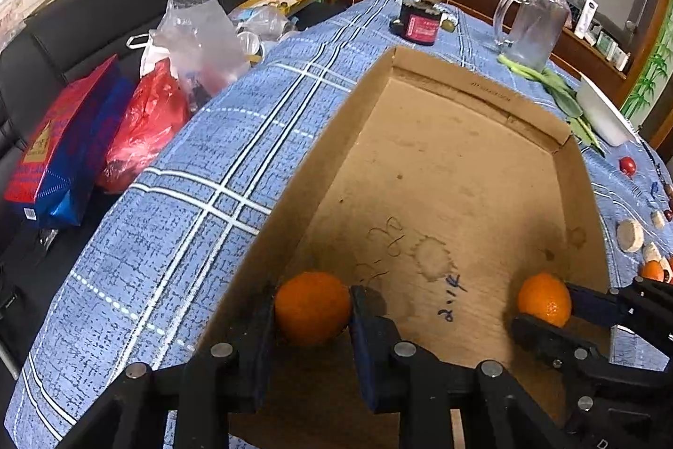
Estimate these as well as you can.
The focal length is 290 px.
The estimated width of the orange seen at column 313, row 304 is 2.8 centimetres.
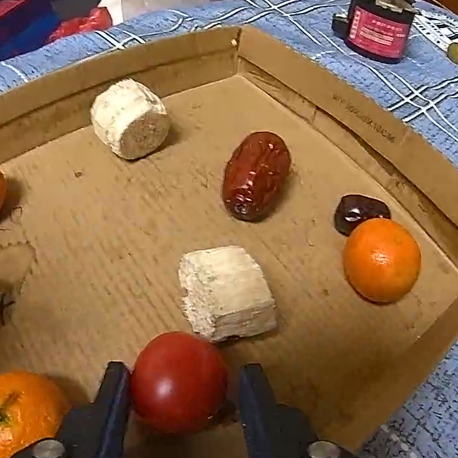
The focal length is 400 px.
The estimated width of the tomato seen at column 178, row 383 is 2.8 centimetres.
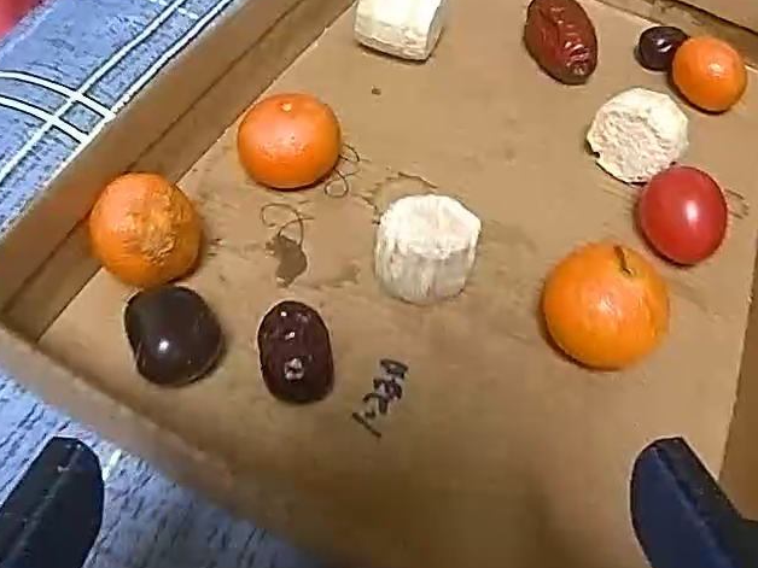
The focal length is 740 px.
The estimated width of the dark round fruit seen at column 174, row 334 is 2.4 centimetres.
